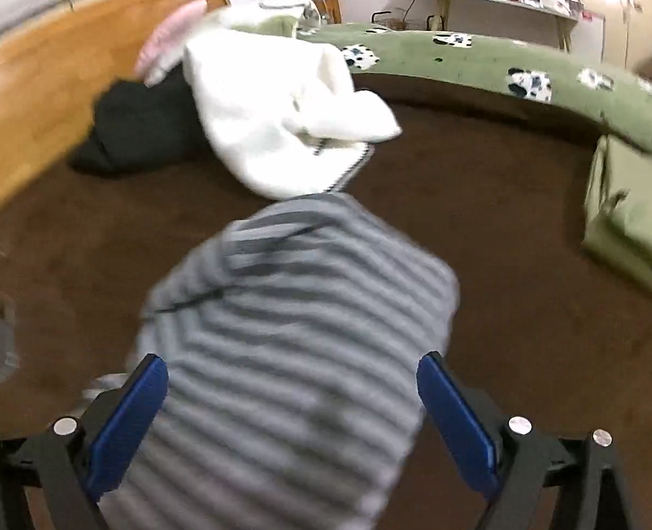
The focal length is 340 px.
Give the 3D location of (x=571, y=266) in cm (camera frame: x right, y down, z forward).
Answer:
(29.6, 0.2, 32.3)

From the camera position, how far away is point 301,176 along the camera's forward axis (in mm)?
451

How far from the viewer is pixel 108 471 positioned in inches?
2.19

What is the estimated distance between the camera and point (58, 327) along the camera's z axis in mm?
322

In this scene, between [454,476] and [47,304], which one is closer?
[454,476]

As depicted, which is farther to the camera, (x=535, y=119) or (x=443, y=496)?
(x=535, y=119)

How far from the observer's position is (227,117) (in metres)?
0.474

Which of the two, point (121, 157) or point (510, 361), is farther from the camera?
point (121, 157)

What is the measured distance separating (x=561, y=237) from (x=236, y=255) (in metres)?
0.396

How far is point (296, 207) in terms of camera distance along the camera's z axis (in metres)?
0.204

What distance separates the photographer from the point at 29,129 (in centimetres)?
65.4

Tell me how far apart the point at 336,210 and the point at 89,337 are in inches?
12.64

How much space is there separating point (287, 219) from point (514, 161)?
1.505ft

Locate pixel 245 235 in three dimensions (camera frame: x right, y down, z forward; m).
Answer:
(-0.049, -0.018, 0.201)

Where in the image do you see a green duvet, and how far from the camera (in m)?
[510, 64], 0.516 m

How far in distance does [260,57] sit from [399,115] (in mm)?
291

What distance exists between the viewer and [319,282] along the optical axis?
0.192 metres

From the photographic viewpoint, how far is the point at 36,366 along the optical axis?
0.277 m
